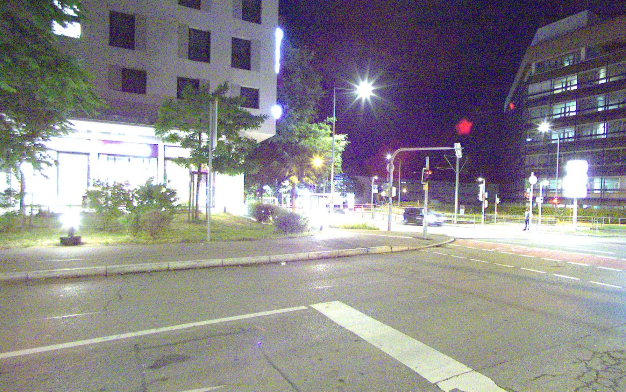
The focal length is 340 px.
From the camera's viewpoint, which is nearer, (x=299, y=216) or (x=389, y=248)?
(x=389, y=248)

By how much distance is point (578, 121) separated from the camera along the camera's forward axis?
52.0m

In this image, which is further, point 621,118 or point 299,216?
point 621,118

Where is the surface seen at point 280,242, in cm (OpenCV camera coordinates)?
(-91, 125, 949)

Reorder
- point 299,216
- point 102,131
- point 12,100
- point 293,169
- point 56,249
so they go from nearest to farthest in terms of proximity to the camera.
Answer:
point 56,249, point 12,100, point 299,216, point 102,131, point 293,169

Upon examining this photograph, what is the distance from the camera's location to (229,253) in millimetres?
7875

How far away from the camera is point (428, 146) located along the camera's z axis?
23.7 m

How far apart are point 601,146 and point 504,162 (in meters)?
30.3

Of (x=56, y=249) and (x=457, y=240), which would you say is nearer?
(x=56, y=249)

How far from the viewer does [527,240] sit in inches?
582

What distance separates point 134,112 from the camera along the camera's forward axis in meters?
19.0

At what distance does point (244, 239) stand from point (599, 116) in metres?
60.3

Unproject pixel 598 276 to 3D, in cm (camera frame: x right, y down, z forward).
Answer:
(599, 163, 718)

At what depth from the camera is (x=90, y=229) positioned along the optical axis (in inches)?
397

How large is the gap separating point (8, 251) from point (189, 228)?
5.25 meters

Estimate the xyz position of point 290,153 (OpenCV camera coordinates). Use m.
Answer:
(-2.19, -3.90, 33.05)

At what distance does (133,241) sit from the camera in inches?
339

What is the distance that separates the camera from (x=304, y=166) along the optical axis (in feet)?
102

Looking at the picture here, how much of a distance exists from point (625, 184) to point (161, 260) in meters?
61.2

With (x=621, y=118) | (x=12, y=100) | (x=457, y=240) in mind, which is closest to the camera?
(x=12, y=100)

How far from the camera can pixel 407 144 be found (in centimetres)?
2293

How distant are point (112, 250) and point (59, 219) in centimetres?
655

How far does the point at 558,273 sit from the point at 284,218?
805 centimetres
